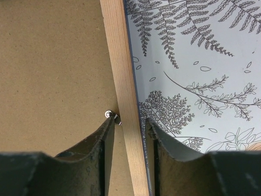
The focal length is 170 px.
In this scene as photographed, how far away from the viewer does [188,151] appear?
0.076 metres

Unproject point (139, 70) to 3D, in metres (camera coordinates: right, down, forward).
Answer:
(0.007, -0.023, 0.146)

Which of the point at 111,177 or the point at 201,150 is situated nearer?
the point at 201,150

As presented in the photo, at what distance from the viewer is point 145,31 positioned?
0.135 meters

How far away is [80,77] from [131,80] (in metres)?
0.045

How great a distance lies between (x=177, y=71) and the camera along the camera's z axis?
14.3 centimetres

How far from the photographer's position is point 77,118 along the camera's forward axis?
162 mm

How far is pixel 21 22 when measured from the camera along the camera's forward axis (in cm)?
13.4

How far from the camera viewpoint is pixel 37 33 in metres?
0.136

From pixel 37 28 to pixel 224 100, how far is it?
16.6 cm

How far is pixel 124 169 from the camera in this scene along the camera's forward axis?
18.2 centimetres

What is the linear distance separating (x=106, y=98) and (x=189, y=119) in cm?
7.8

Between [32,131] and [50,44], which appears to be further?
[32,131]

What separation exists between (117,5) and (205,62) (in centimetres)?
8.0

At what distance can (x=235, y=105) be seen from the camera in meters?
0.149

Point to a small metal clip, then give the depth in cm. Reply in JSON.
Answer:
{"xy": [109, 114], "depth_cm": 15.5}

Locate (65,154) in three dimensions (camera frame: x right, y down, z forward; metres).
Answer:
(-0.028, 0.024, 0.074)
